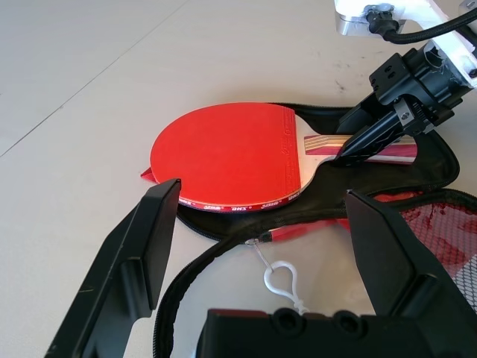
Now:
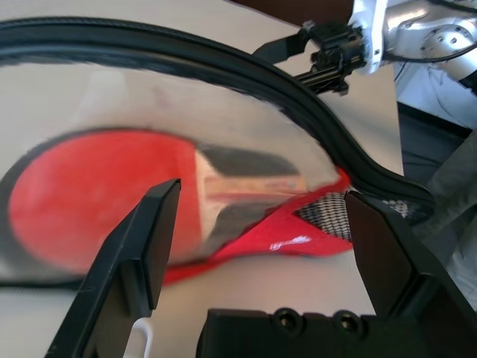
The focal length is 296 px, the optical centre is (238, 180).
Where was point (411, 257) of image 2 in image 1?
on the gripper
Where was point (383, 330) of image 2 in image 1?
on the gripper
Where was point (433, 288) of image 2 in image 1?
on the gripper
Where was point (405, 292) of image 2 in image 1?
on the gripper
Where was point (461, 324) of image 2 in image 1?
on the gripper
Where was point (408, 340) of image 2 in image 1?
on the gripper
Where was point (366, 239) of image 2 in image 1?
on the gripper
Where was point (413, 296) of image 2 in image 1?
on the gripper
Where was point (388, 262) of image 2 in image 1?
on the gripper
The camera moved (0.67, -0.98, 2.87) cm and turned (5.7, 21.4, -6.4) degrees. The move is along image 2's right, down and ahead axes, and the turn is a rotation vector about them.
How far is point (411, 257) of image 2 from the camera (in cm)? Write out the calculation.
In image 1: it moves with the camera, so can't triangulate
Estimated depth ≈ 8.2 cm
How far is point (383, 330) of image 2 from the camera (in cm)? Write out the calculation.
In image 1: it moves with the camera, so can't triangulate
Estimated depth ≈ 6.0 cm
